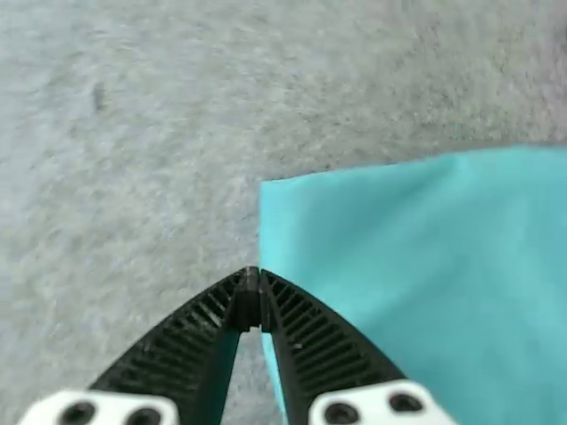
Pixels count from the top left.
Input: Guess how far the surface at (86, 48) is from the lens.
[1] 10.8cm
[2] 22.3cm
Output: 2
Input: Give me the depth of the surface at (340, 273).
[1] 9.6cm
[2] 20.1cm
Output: 2
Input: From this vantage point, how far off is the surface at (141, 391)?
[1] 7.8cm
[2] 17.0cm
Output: 1
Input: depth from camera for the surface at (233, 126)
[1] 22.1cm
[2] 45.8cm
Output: 1
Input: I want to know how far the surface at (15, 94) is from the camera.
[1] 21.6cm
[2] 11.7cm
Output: 1
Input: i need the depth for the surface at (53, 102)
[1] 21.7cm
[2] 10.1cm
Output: 1
